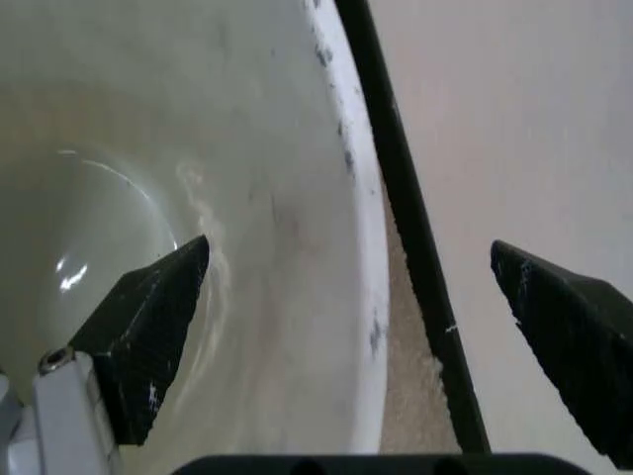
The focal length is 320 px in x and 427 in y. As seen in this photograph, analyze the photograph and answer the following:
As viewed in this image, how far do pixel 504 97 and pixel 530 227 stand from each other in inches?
3.86

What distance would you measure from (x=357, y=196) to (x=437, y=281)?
36.3cm

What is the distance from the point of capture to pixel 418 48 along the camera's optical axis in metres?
0.363

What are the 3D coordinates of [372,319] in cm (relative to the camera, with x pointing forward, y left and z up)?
(10.4, -1.9, -1.9)

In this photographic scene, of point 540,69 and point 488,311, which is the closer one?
point 540,69

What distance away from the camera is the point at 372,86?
430mm

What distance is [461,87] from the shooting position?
1.095ft

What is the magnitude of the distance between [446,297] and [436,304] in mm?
19

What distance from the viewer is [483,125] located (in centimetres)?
32.5

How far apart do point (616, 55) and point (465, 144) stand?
0.428 feet

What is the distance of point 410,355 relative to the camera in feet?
1.473

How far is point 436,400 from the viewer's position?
46.4 cm

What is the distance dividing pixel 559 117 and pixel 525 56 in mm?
49

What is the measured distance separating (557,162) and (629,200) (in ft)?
0.175

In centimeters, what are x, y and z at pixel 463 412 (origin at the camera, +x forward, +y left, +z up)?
(45.1, -21.4, -18.3)

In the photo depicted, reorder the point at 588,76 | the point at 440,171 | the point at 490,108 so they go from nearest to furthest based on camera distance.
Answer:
the point at 588,76, the point at 490,108, the point at 440,171

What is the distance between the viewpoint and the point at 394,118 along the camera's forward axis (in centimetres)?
41.7

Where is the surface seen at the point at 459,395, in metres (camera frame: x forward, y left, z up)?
(0.449, -0.207, -0.164)

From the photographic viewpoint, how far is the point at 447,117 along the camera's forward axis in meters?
0.356

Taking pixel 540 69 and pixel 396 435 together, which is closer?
pixel 540 69

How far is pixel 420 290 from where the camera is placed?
1.485 ft

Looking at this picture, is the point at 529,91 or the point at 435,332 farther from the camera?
the point at 435,332

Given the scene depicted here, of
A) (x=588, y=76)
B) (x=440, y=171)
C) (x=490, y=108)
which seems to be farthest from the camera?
(x=440, y=171)
